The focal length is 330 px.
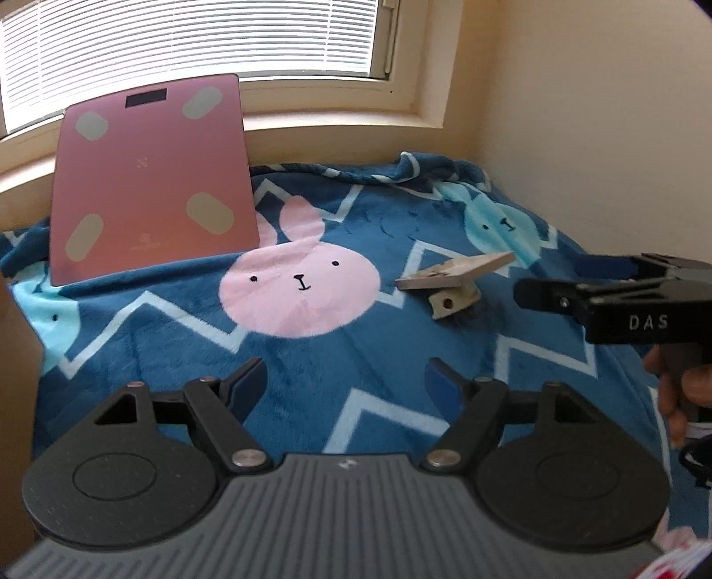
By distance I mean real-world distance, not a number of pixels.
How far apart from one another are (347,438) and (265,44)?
0.52 metres

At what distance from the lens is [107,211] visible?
29.7 cm

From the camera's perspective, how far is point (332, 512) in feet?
0.15

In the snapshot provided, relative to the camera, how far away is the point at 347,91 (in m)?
0.48

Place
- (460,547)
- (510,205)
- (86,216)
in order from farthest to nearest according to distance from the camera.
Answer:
(510,205) > (86,216) > (460,547)

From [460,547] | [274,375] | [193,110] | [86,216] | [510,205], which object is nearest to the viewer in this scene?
[460,547]

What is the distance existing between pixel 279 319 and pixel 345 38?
46.2 cm

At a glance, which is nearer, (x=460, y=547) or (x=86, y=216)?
(x=460, y=547)

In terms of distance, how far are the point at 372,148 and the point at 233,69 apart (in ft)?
0.83

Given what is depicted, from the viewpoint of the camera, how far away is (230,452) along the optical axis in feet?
0.20

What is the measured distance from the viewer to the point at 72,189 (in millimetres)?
282

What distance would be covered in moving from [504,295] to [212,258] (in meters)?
0.31

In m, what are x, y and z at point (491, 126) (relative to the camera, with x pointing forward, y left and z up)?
(0.481, -0.246, 0.264)

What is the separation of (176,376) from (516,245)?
40.3 cm

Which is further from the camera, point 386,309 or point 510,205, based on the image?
point 510,205

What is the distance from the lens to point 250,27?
374 mm

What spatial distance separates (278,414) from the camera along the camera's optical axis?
21.0cm

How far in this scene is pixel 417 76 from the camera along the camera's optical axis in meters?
0.50

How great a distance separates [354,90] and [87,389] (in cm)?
53.9

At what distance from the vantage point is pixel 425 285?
286 millimetres

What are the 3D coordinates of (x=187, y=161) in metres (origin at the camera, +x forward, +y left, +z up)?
(0.337, 0.185, 0.139)

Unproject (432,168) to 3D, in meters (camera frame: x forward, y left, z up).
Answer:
(0.462, -0.128, 0.169)

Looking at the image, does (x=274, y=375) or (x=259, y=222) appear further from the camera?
(x=259, y=222)
